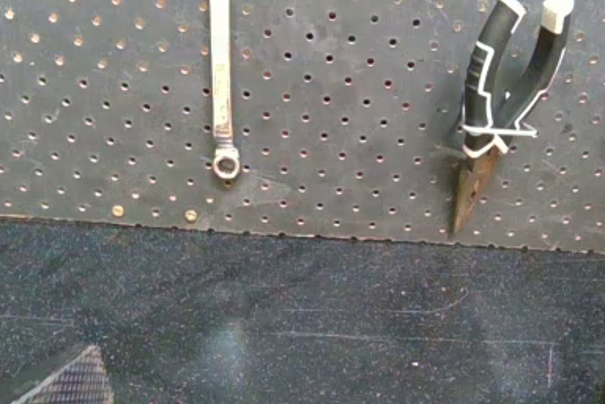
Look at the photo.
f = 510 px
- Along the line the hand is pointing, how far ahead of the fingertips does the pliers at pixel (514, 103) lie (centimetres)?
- 23.9 centimeters
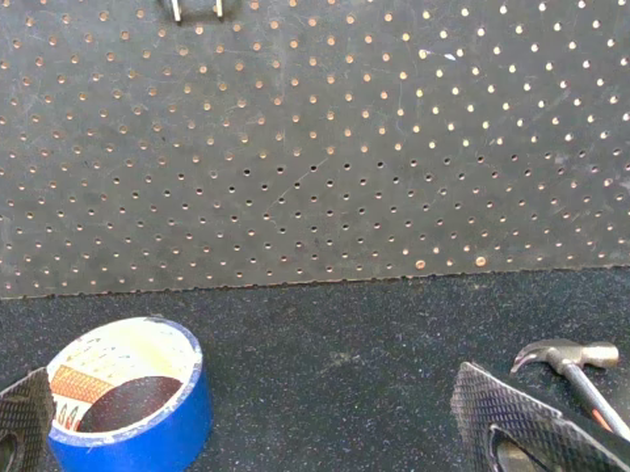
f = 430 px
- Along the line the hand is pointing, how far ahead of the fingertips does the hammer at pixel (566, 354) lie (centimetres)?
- 13.0 centimeters
